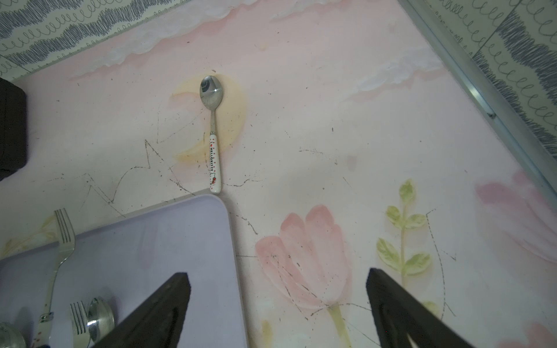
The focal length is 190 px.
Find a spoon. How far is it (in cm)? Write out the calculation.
Pixel: (211, 93)
Endpoints: (211, 75), (211, 191)
Size in pixels = 191 − 75 = 116 px
True size ≈ 16.7 cm
Distance from the camera = focal length × true size / size in pixels = 190 × 16.7 / 116 = 27.4 cm
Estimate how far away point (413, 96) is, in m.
0.26
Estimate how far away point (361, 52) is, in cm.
28.8
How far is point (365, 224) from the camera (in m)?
0.22
